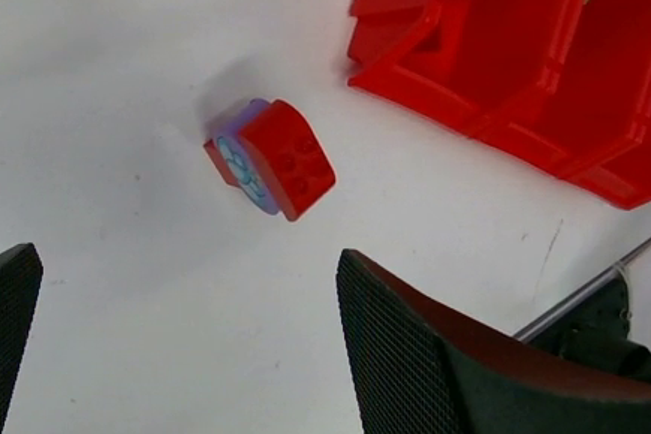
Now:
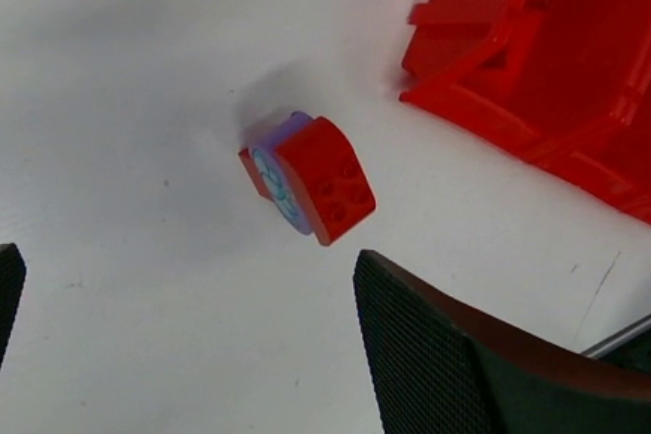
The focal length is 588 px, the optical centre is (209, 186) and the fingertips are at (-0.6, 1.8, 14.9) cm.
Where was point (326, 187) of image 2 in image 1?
[289, 163]
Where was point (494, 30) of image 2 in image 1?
[426, 11]
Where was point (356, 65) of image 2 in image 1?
[306, 55]
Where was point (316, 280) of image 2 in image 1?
[287, 260]
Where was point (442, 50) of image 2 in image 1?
[382, 36]
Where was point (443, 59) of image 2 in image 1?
[383, 44]
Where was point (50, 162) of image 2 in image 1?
[23, 168]
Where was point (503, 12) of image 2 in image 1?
out of view
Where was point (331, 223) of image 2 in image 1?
[296, 198]
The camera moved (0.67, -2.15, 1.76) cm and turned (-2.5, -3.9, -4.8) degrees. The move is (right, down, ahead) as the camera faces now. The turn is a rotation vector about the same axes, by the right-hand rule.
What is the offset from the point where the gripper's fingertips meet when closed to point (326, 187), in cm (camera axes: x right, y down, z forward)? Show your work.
Match in image 1: (289, 163)
Lens distortion: small
Without the rotation = (289, 163) rotated by (2.5, 3.9, 4.8) degrees = (333, 145)
Parallax in y = 145 - 187 = -42 px
Pixels from centre = 145 - 186 = -41 px
Depth = (focal length * move down - pixels from centre * move ahead) / parallax = (588 * (-2.15) - (-41) * 1.76) / (-42) = (-1264.2 - (-72.16)) / (-42) = -1192.04 / (-42) = 28.4 cm
Right of the camera = (x - centre x) * depth / focal length = (326 - 209) * 28.4 / 588 = 5.7 cm
Down from the camera = (y - centre y) * depth / focal length = (187 - 186) * 28.4 / 588 = 0.0 cm
From the fingertips = (right, down, depth) - fingertips = (5.7, 0.0, 28.4) - (-0.6, 1.8, 14.9) = (6.3, -1.8, 13.5) cm
Between the fingers? no
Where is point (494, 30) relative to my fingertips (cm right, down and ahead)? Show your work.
Match in image 1: (426, 11)
Lens distortion: small
Without the rotation = (426, 11) rotated by (2.5, 3.9, 4.8) degrees = (492, -1)
Parallax in y = -1 - 30 = -31 px
Pixels from centre = -1 - 186 = -187 px
Depth = (focal length * move down - pixels from centre * move ahead) / parallax = (588 * (-2.15) - (-187) * 1.76) / (-31) = (-1264.2 - (-329.12)) / (-31) = -935.08 / (-31) = 30.2 cm
Right of the camera ≈ 14.8 cm
Down from the camera ≈ -8.1 cm
From the fingertips = (right, down, depth) - fingertips = (14.8, -8.1, 30.2) - (-0.6, 1.8, 14.9) = (15.4, -9.9, 15.3) cm
Between the fingers? no
